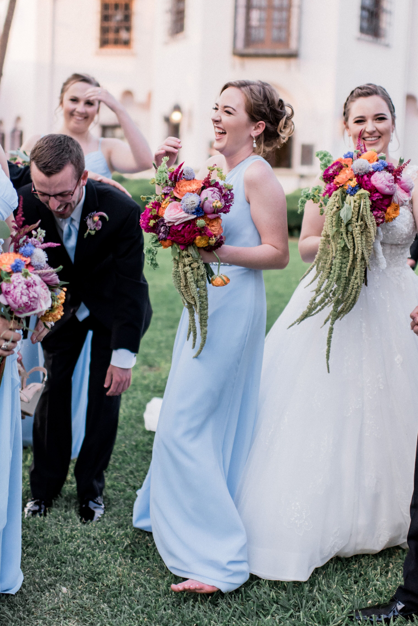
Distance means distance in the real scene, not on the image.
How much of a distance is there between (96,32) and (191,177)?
2388 cm

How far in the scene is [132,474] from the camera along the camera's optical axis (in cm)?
496

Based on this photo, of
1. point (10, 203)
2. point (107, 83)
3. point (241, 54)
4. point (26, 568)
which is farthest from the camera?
point (107, 83)

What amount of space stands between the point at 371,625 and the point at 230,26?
67.5 feet

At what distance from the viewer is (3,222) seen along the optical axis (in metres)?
2.62

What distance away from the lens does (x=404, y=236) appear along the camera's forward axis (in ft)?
12.3

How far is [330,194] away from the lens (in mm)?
3552

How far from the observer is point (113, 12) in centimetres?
2452

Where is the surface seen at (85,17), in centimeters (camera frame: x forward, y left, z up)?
(2479, 450, 1073)

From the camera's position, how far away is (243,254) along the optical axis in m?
3.39

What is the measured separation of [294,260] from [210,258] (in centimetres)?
1360

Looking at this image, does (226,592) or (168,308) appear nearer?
(226,592)

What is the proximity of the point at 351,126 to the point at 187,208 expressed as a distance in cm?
152

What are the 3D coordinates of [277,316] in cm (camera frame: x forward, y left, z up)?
(1052, -105, -5)

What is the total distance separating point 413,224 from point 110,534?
2.42 meters

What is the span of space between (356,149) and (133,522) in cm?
245

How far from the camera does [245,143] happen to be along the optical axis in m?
3.71

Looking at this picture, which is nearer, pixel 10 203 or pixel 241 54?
pixel 10 203

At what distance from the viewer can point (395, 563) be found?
144 inches

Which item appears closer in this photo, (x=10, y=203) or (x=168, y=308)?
(x=10, y=203)

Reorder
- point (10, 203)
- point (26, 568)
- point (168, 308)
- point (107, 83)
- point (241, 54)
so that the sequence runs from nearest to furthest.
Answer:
point (10, 203), point (26, 568), point (168, 308), point (241, 54), point (107, 83)

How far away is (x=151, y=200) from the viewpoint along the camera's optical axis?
10.7ft

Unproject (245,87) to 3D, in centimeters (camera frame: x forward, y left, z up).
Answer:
(360, -19, 119)
